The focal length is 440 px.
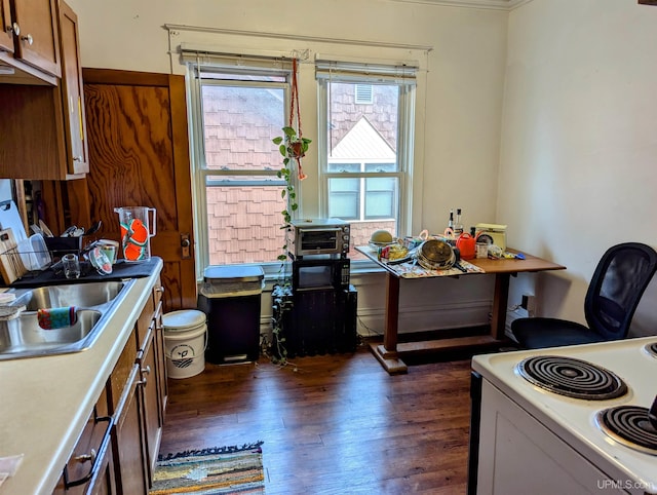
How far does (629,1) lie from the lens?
2.56m

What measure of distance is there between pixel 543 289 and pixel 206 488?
2.71 meters

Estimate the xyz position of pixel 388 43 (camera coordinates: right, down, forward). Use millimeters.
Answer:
(462, -1566, 3357)

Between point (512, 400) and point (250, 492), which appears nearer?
point (512, 400)

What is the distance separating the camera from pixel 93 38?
285cm

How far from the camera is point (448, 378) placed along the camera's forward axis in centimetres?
300

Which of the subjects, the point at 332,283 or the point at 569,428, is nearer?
the point at 569,428

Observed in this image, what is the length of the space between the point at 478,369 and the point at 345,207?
7.97 ft

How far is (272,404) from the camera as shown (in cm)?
265

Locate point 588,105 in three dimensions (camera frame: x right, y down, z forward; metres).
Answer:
(1.71, -0.93, 2.87)

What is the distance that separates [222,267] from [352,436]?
5.12 feet

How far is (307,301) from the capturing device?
126 inches

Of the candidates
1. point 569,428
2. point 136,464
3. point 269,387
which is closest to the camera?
point 569,428

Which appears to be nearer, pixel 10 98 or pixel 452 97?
pixel 10 98

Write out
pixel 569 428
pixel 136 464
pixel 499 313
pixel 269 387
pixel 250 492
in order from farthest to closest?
pixel 499 313 > pixel 269 387 > pixel 250 492 > pixel 136 464 > pixel 569 428

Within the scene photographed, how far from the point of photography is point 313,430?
2.40 m

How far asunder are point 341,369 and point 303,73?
2177 millimetres

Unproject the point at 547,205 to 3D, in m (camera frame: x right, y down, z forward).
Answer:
(1.64, -0.31, 3.27)

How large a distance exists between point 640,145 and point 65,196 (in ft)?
11.4

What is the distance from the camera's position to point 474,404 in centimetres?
130

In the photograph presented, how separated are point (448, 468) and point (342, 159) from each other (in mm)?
2309

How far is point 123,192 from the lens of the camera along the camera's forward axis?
111 inches

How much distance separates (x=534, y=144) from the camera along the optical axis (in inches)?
133
